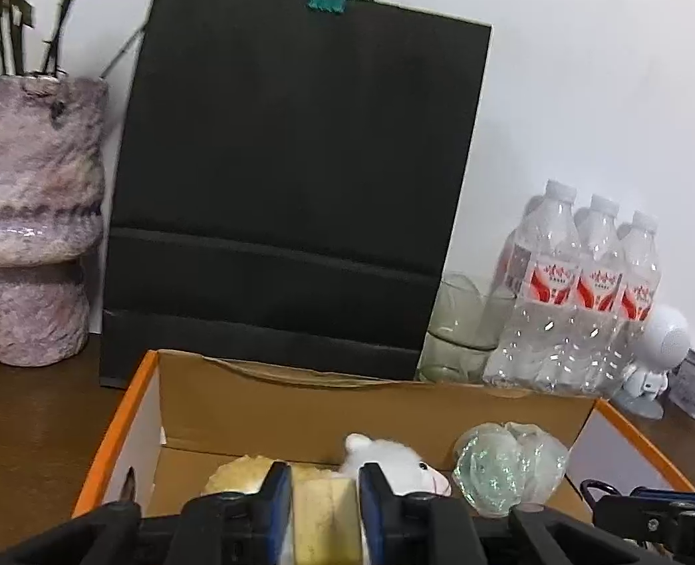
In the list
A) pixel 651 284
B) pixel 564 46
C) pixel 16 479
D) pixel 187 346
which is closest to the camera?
pixel 16 479

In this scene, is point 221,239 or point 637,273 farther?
point 637,273

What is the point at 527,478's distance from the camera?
10.97 inches

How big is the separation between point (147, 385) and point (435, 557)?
0.22 m

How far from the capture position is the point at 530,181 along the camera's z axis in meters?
0.50

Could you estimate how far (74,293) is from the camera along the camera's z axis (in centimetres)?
38.4

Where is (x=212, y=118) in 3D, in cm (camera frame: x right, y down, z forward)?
(-9.4, -11.9, 33.3)

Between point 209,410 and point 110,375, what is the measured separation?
119mm

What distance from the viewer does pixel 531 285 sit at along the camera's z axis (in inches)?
18.50

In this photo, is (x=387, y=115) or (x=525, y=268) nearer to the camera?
(x=387, y=115)

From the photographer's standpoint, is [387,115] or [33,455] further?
[387,115]

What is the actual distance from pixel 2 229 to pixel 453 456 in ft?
1.22

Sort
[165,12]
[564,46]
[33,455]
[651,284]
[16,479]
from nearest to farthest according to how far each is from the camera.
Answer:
[16,479], [33,455], [165,12], [564,46], [651,284]

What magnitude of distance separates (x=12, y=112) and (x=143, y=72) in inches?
4.01

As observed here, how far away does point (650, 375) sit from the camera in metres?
0.53

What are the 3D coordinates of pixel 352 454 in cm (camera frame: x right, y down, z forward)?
(0.3, 9.6, 26.6)

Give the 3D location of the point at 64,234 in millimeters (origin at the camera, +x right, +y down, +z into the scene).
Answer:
(-216, -43, 339)

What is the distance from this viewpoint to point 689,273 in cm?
56.1

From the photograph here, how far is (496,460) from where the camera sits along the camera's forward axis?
0.29 metres

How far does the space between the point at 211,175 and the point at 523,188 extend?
32.2 cm

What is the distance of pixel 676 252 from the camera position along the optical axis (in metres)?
0.55

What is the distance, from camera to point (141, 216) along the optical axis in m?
0.34

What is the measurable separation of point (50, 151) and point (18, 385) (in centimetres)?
18.6
